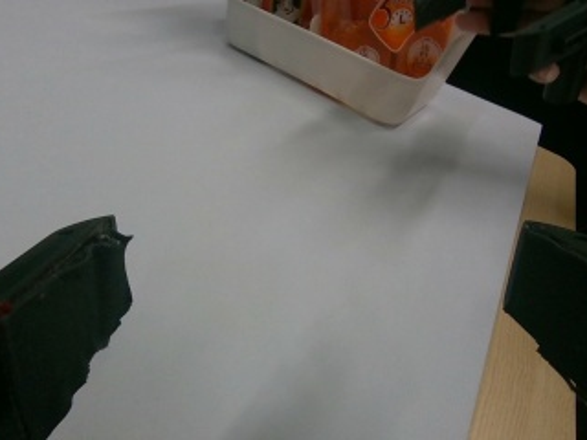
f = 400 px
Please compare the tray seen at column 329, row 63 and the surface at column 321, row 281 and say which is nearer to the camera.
The surface at column 321, row 281, it seems.
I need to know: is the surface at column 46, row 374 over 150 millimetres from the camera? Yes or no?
No
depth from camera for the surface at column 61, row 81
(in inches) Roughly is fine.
It's about 11 inches away.
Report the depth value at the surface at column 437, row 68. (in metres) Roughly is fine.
Depth: 0.35 metres.
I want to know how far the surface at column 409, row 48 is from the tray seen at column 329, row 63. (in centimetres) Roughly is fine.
The distance is about 7 centimetres.
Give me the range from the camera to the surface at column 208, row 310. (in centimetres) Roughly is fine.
18 centimetres, roughly.
